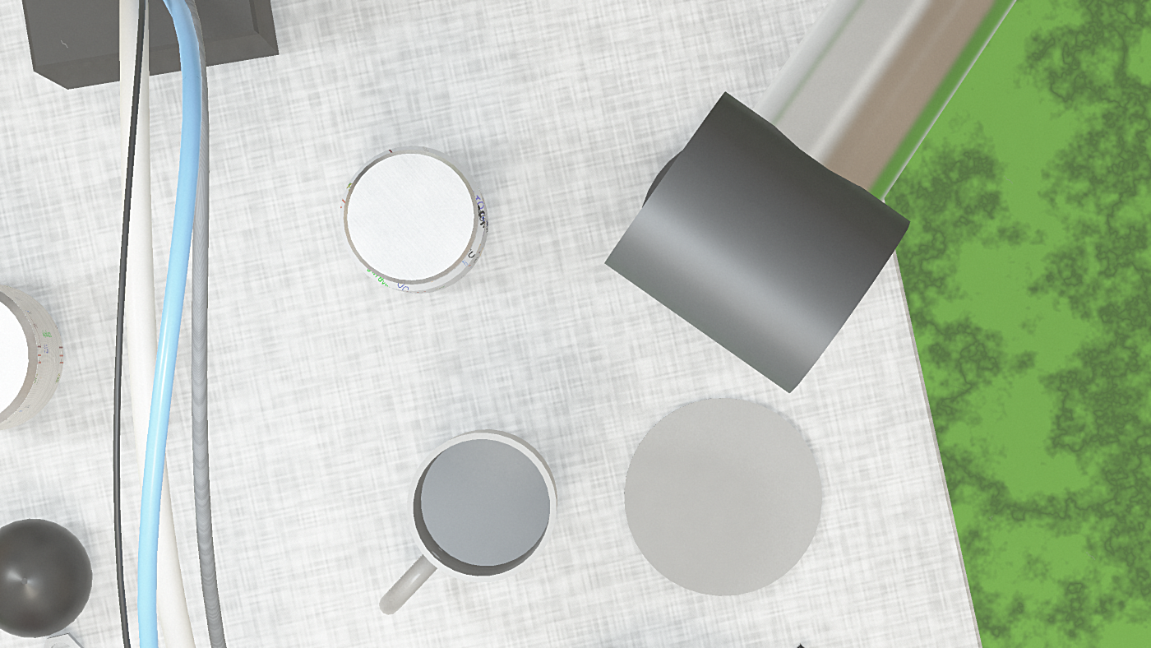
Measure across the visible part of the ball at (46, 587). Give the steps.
Physical size ~ 5.6 cm
Edge pixels: (46, 520), (46, 635)
Apparent size = 635 - 520 = 115 px
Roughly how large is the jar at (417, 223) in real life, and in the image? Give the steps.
Physical size ~ 7.3 cm
Edge pixels: (361, 167), (466, 272)
Apparent size = sqrt((466 - 361)**2 + (272 - 167)**2) = 148 px
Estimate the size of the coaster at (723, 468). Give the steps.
Physical size ~ 9.9 cm
Edge pixels: (723, 398), (723, 595)
Apparent size = 595 - 398 = 197 px
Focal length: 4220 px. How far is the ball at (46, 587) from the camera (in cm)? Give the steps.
Depth = focal length * physical size / apparent size = 4220 * 5.6 / 115 = 205.5 cm
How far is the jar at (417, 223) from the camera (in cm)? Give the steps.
Depth = focal length * physical size / apparent size = 4220 * 7.3 / 148 = 208.1 cm
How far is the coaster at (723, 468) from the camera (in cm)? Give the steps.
Depth = focal length * physical size / apparent size = 4220 * 9.9 / 197 = 212.1 cm
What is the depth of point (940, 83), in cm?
155.4
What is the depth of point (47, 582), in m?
2.070
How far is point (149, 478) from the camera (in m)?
1.812
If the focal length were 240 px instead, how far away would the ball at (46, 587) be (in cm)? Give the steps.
Depth = focal length * physical size / apparent size = 240 * 5.6 / 115 = 11.7 cm
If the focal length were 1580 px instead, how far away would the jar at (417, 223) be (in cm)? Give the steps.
Depth = focal length * physical size / apparent size = 1580 * 7.3 / 148 = 77.9 cm
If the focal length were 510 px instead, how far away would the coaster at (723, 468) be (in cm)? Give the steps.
Depth = focal length * physical size / apparent size = 510 * 9.9 / 197 = 25.6 cm
